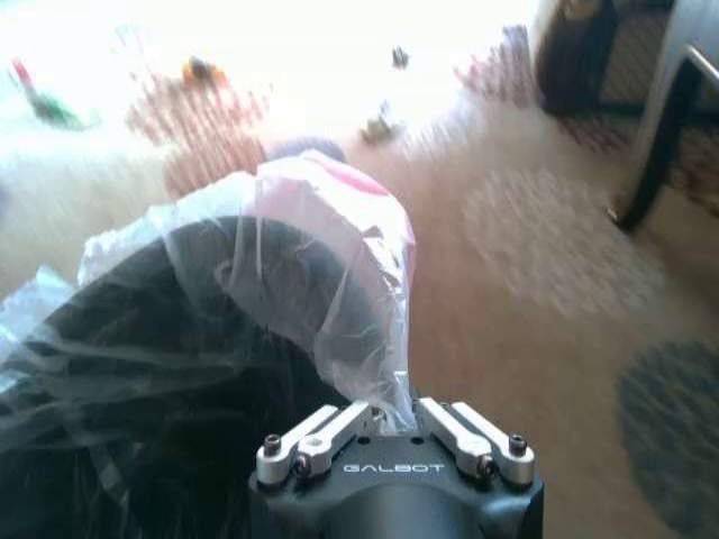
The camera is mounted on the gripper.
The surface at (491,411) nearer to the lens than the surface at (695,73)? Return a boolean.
True
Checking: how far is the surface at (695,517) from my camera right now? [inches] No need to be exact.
Approx. 18 in.
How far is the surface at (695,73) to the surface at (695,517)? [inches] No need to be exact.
Approx. 23 in.
